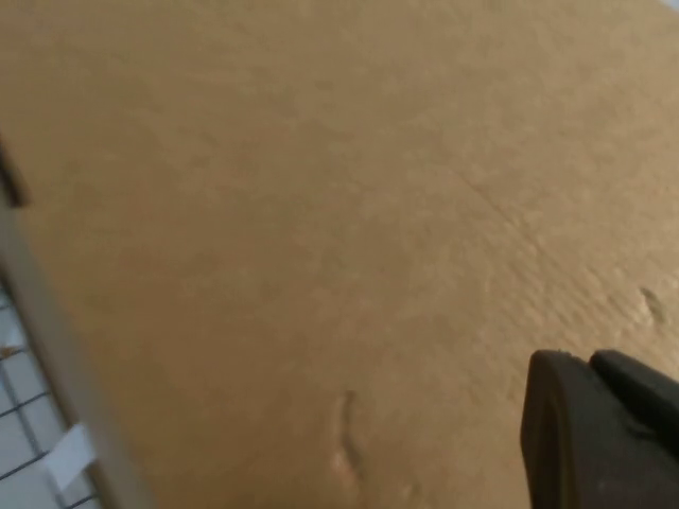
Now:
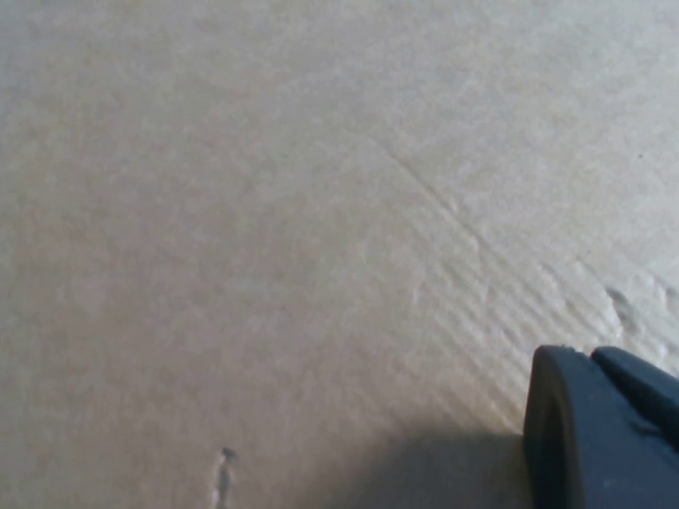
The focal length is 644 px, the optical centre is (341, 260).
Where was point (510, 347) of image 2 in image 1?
[563, 328]
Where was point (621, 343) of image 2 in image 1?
[650, 331]
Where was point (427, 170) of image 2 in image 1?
[494, 194]
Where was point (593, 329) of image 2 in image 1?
[629, 318]
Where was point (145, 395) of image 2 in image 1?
[290, 347]
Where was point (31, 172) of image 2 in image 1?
[197, 189]
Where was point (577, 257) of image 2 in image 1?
[616, 264]
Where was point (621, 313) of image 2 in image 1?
[651, 307]
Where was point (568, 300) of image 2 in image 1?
[609, 295]
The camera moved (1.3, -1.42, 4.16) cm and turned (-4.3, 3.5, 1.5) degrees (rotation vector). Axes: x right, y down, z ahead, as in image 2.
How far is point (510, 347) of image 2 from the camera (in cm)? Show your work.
Match in image 1: (563, 328)
Lens distortion: small
Corrected for the turn = (563, 328) rotated by (4.3, -3.5, -1.5) degrees = (520, 273)
Parallax in y = 273 − 347 = -74 px
Pixels from centre = 273 − 260 = 13 px
Depth = (focal length × move down − pixels from centre × move ahead) ÷ parallax = (644 × (-1.42) − 13 × 4.16) ÷ (-74) = (-914.48 − 54.08) ÷ (-74) = -968.56 ÷ (-74) = 13.1 cm
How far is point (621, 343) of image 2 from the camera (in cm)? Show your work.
Match in image 1: (650, 331)
Lens distortion: small
Corrected for the turn = (650, 331) rotated by (4.3, -3.5, -1.5) degrees = (603, 274)
Parallax in y = 274 − 343 = -69 px
Pixels from centre = 274 − 260 = 14 px
Depth = (focal length × move down − pixels from centre × move ahead) ÷ parallax = (644 × (-1.42) − 14 × 4.16) ÷ (-69) = (-914.48 − 58.24) ÷ (-69) = -972.72 ÷ (-69) = 14.1 cm
